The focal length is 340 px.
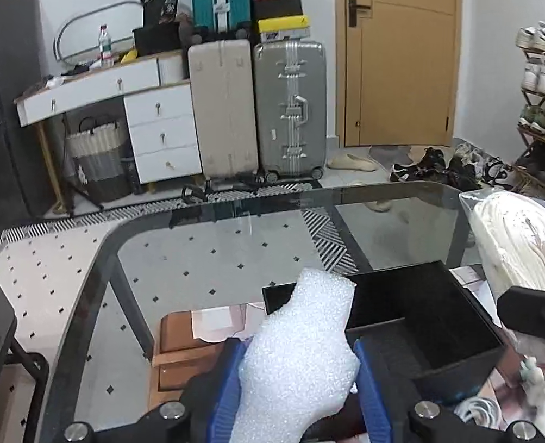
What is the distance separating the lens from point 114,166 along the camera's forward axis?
5.444ft

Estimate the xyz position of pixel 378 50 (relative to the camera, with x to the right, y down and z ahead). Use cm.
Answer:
(65.1, -112.2, 188.2)

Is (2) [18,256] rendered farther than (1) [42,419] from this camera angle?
Yes

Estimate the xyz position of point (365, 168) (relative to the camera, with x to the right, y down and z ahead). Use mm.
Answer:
(514, -306, 1807)

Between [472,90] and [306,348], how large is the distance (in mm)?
2495

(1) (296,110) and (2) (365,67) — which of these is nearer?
(1) (296,110)

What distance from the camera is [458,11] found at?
1.726 metres

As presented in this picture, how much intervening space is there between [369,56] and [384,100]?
1.069 ft

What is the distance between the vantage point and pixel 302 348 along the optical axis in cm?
10.5

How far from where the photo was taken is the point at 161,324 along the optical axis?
13.35 inches

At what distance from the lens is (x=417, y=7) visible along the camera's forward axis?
68.14 inches

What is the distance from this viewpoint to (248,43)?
4.624 feet

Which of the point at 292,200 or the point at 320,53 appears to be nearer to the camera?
the point at 292,200

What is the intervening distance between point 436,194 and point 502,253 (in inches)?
22.73

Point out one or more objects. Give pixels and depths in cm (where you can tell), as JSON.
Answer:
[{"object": "brown box", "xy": [183, 350], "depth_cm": 30.7}, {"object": "rope bag", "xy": [531, 252]}, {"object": "black box", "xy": [423, 317], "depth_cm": 28.5}, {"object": "glass table", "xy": [216, 247]}]

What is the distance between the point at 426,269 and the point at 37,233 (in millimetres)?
1902

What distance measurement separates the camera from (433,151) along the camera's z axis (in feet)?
5.761

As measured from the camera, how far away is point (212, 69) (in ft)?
4.679
